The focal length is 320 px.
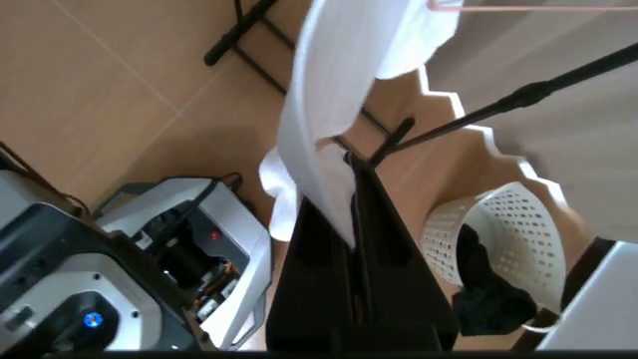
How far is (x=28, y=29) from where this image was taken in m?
1.20

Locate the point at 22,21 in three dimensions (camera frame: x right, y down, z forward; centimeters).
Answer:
(-110.4, -59.7, 119.9)

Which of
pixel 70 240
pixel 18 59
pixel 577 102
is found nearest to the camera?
pixel 70 240

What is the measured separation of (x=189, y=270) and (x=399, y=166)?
88.0 cm

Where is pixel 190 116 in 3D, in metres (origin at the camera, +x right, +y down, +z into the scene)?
(-0.494, -0.252, 1.263)

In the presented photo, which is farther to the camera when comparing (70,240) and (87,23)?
(87,23)

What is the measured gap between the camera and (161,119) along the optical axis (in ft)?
4.10

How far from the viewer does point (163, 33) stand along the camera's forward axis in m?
1.26

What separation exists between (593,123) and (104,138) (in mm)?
1644

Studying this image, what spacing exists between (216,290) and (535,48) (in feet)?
4.10

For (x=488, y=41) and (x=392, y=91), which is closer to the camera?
(x=488, y=41)

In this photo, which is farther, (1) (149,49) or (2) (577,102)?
(1) (149,49)

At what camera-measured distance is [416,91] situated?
4.471 feet

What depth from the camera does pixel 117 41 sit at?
48.82 inches

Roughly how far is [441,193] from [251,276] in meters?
0.84

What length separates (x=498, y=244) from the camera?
131.5 centimetres

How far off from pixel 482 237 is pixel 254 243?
94.2cm

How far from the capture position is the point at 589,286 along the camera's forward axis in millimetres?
1298

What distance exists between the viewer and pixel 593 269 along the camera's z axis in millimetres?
1327

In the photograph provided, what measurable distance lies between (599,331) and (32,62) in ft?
7.58

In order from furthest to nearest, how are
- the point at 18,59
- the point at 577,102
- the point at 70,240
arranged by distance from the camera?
the point at 18,59
the point at 577,102
the point at 70,240

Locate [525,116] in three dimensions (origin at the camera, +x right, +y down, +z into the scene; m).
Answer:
(0.747, -0.231, 1.149)

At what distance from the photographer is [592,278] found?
4.292 feet
